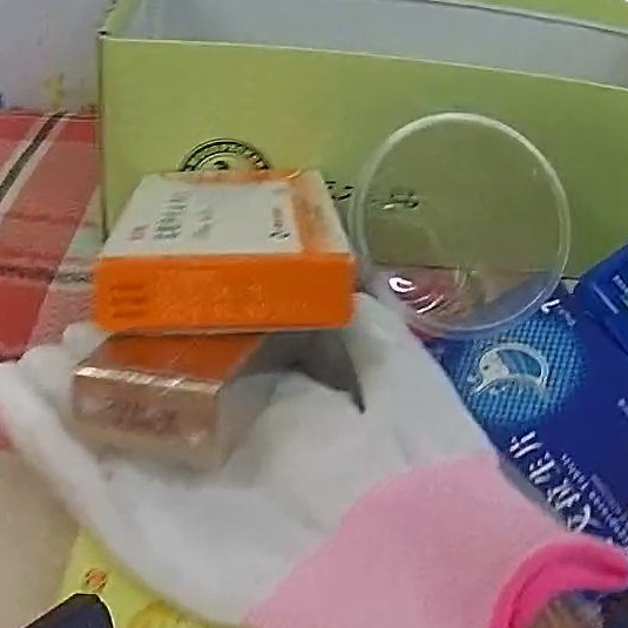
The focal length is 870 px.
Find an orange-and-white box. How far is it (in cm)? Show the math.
Position in the image: (208, 251)
Edges: (102, 253), (349, 250)
Apparent size = sqrt((349 - 102)^2 + (253 - 250)^2) = 247 px
Real size: about 6.3 cm
Distance from the camera = focal length * real size / apparent size = 870 * 6.3 / 247 = 22.2 cm
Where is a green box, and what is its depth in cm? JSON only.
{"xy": [235, 55], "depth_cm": 28.3}
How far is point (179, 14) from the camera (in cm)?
41.2
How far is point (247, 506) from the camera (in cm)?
20.4
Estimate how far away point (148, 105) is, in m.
0.292
